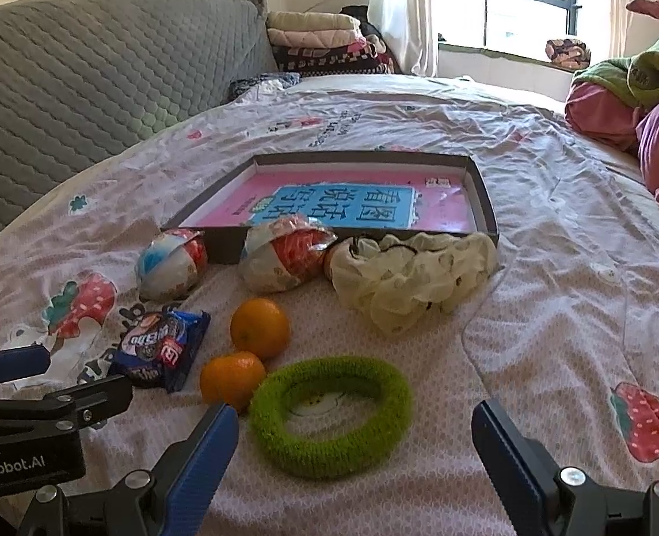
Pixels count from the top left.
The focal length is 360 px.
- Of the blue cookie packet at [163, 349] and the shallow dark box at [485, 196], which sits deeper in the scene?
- the shallow dark box
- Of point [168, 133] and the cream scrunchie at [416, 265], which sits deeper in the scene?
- point [168, 133]
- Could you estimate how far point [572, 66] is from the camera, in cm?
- 203.2 centimetres
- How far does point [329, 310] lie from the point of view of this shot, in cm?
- 23.9 centimetres
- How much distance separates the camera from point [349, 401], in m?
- 0.183 metres
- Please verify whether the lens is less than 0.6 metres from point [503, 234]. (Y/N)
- Y
